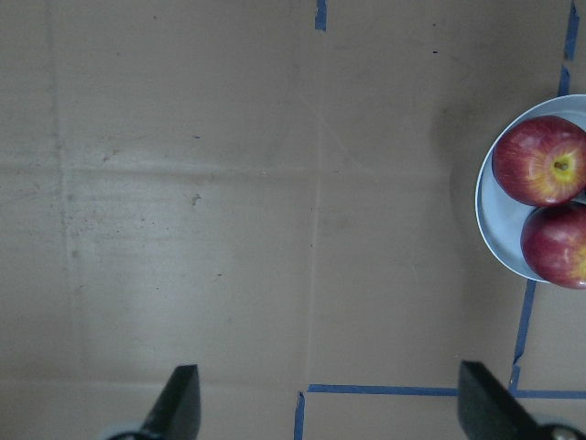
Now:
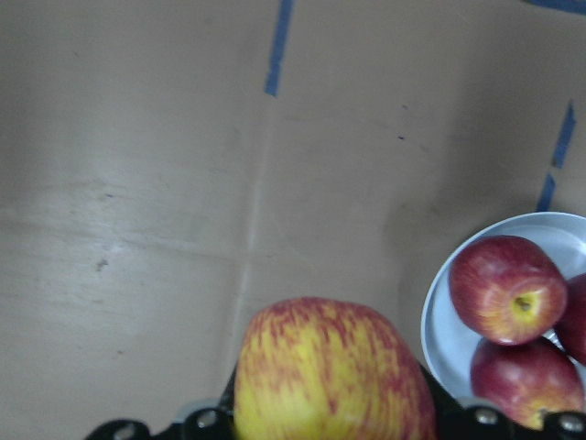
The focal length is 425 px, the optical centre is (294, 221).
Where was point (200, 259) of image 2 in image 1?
[279, 182]
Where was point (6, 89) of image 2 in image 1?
[103, 57]
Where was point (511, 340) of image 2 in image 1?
[555, 199]
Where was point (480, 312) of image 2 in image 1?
[526, 177]
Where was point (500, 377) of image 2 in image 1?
[550, 236]
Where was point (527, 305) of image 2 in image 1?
[565, 165]
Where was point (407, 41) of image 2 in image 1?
out of view
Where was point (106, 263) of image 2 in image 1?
[199, 197]
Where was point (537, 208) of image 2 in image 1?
[558, 96]
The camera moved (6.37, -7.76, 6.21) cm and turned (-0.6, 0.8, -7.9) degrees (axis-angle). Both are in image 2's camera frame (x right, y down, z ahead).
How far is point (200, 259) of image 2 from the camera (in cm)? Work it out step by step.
Match in image 1: (279, 182)
Lens distortion: small
Corrected for the turn = (279, 182) rotated by (0.6, -0.8, 7.9) degrees = (279, 175)
Disparity in y = 175 - 259 = -84 px
Pixels from centre = 175 - 221 = -46 px
Depth = (focal length * move down - pixels from centre * move ahead) / disparity = (425 * (-7.76) - (-46) * 6.21) / (-84) = (-3298 - (-285.66)) / (-84) = -3012.34 / (-84) = 35.9 cm
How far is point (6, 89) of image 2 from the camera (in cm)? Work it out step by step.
Match in image 1: (103, 57)
Lens distortion: small
Corrected for the turn = (103, 57) rotated by (0.6, -0.8, 7.9) degrees = (120, 25)
Disparity in x = 120 - 6 = 114 px
Pixels from centre = 120 - 294 = -174 px
Depth = (focal length * move right - pixels from centre * move ahead) / disparity = (425 * 6.37 - (-174) * 6.21) / 114 = (2707.25 - (-1080.54)) / 114 = 3787.79 / 114 = 33.2 cm
